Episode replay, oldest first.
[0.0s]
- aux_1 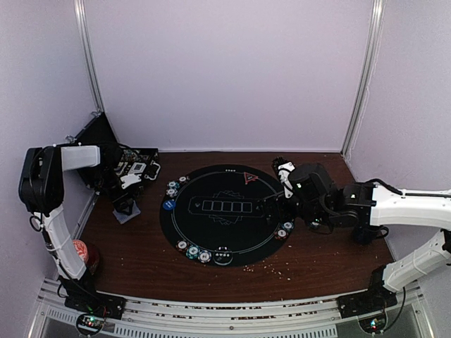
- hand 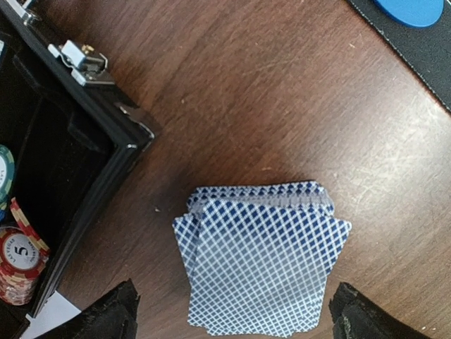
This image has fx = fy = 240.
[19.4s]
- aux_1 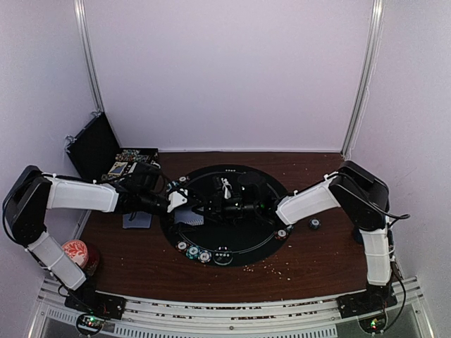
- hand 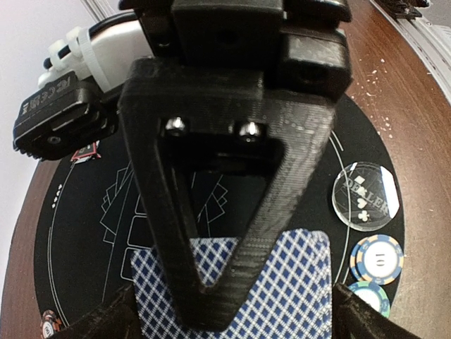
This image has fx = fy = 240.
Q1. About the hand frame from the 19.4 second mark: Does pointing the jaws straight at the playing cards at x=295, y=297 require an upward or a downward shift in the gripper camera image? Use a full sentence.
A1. As shown by the wrist cam, the gripper reaches the playing cards at x=295, y=297 in aim by moving up.

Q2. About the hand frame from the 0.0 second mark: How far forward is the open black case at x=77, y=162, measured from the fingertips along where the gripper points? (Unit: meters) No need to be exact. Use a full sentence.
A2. Only counting the approach direction, the open black case at x=77, y=162 is forward of the fingertip plane by 0.04 meters.

